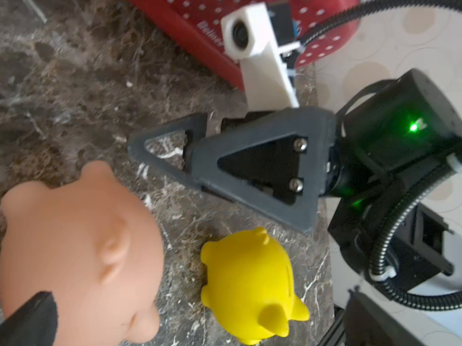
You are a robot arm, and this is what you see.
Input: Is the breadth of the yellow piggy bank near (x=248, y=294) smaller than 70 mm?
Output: no
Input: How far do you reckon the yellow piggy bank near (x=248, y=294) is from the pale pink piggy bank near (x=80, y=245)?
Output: ~221 mm
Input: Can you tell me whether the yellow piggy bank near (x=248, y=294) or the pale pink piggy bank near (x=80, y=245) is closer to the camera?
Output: The pale pink piggy bank is closest.
